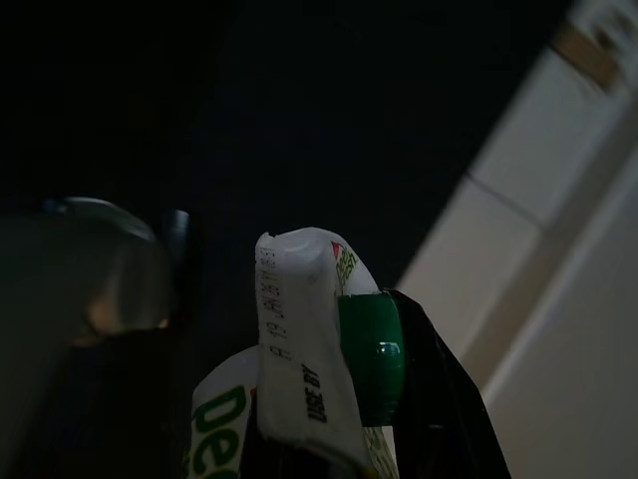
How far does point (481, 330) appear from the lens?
708 millimetres

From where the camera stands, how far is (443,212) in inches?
26.58

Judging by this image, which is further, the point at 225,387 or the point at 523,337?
the point at 523,337

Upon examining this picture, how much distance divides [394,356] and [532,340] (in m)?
0.669

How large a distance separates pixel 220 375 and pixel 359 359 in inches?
1.11

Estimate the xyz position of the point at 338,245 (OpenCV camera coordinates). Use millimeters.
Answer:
(4, 3, 94)

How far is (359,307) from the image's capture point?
0.077 meters

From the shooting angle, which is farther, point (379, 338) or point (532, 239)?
point (532, 239)

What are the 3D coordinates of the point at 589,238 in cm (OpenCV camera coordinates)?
(39.8, 0.5, 59.1)

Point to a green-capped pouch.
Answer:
(319,369)

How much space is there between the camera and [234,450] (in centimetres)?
6.9

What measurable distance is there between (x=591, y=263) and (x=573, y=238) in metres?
0.051

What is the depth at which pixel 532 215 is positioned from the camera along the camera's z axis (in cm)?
68.6

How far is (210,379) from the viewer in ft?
0.264

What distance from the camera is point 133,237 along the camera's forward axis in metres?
0.288

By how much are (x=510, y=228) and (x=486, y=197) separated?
7.0 cm

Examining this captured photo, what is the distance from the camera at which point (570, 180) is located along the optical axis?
0.675 metres

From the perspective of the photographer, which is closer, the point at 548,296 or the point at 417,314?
the point at 417,314
